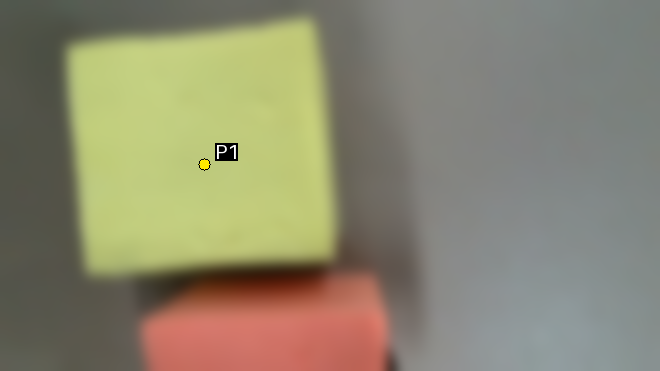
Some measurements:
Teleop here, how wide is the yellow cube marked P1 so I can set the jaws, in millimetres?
It measures about 64mm.
